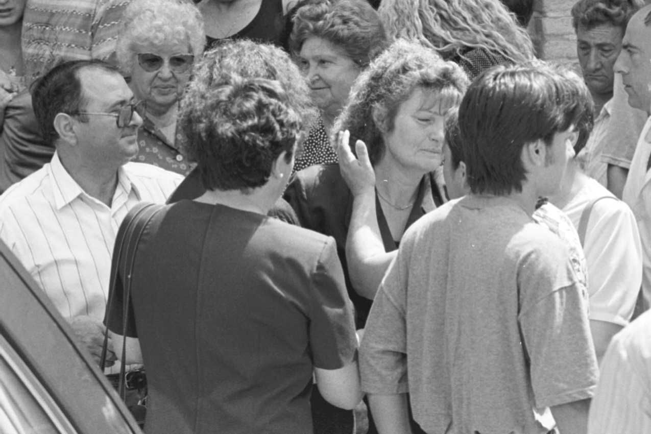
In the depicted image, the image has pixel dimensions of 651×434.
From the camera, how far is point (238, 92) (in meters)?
5.08

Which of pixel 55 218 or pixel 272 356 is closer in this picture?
pixel 272 356

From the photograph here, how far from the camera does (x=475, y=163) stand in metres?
4.92

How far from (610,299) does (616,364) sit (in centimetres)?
277

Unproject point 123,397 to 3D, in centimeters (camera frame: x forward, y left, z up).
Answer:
(561, 51, -46)

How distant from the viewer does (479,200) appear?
4.94m

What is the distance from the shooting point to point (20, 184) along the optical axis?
22.4ft

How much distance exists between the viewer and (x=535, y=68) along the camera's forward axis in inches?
196

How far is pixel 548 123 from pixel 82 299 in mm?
2091

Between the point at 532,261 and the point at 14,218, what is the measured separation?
2308mm

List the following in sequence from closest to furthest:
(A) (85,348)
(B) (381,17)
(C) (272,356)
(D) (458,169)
(A) (85,348) → (C) (272,356) → (D) (458,169) → (B) (381,17)

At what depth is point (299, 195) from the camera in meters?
6.41

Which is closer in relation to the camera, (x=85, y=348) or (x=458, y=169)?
(x=85, y=348)

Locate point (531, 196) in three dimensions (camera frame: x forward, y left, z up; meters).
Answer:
(4.95, -0.46, 0.05)

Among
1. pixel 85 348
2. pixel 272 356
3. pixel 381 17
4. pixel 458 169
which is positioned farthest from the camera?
pixel 381 17

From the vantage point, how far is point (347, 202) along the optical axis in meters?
6.40

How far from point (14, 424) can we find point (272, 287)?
1592mm

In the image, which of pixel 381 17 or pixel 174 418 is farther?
pixel 381 17

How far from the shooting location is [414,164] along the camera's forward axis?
21.2 ft

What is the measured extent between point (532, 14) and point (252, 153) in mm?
7225

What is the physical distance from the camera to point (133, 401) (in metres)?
5.91

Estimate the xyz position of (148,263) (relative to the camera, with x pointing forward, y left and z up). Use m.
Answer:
(5.03, 0.40, -0.11)

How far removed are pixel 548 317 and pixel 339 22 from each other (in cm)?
313
